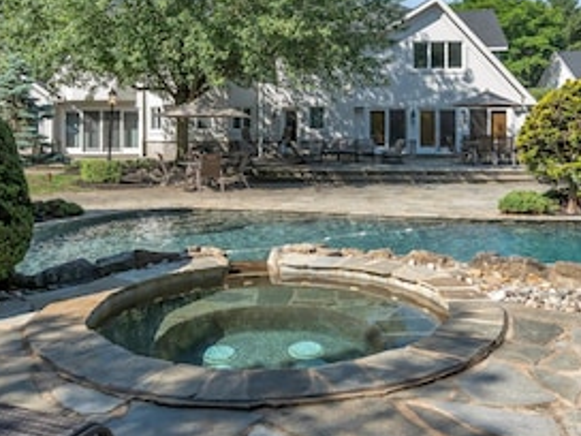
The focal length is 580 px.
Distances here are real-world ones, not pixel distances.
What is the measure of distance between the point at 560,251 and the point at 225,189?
862cm

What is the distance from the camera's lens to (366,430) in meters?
2.93

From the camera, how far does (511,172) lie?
56.6 feet

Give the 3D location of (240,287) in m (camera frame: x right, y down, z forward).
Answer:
(-0.50, 0.67, 6.20)

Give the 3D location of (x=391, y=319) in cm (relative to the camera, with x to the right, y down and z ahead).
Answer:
(88, 84, 513)

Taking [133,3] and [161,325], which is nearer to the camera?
[161,325]

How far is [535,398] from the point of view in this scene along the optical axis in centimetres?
324

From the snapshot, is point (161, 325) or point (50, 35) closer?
point (161, 325)

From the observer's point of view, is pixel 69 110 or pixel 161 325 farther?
pixel 69 110

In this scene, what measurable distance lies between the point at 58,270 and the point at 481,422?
14.0ft

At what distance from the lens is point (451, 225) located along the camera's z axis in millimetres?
10741

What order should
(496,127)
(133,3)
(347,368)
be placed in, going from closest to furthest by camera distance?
(347,368), (133,3), (496,127)

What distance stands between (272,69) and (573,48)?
4171cm

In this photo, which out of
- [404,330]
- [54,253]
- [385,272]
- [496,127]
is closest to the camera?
[404,330]

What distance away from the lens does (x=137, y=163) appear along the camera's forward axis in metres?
17.4

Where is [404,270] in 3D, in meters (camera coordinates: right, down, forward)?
(1.12, 0.47, 5.72)

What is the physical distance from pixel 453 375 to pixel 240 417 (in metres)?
1.29

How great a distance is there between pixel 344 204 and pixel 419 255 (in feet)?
20.6

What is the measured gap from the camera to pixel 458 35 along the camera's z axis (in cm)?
2213

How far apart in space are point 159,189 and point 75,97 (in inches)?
408

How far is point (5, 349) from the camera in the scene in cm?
406

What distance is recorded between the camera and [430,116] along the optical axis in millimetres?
23067

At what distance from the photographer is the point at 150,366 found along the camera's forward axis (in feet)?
11.9
